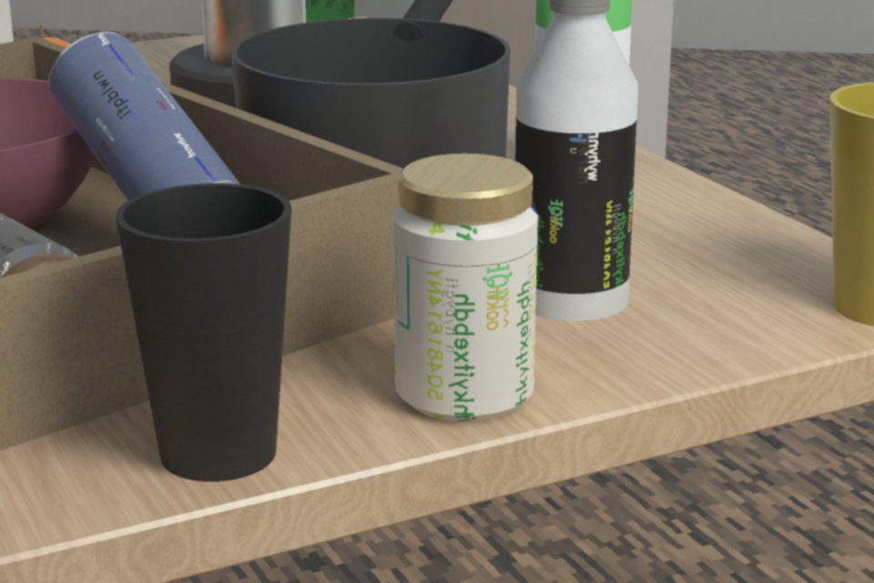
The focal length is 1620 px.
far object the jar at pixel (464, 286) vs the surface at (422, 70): The surface at (422, 70)
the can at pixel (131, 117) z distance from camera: 34.0 in
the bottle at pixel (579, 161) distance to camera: 31.9 in
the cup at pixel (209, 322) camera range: 25.5 in
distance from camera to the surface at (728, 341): 32.2 in
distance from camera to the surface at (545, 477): 29.0 in
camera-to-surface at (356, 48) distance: 42.3 in
